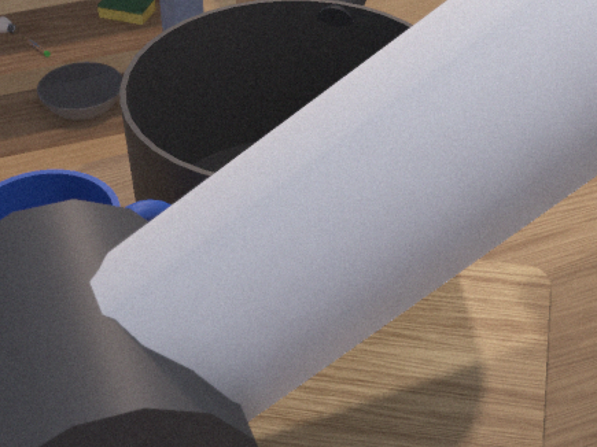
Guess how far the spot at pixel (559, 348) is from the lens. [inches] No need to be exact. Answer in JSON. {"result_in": 25}
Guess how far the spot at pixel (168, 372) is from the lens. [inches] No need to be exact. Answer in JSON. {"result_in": 16}
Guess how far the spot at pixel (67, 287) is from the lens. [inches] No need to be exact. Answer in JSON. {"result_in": 17}
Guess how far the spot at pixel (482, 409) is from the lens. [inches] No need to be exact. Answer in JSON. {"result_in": 23}
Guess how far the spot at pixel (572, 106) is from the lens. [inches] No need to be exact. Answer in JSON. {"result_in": 15}
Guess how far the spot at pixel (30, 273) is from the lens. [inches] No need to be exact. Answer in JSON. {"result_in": 17}
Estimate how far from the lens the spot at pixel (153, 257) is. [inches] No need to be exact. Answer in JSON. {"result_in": 16}
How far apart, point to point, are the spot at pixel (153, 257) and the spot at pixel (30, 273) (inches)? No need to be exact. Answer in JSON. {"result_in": 2}
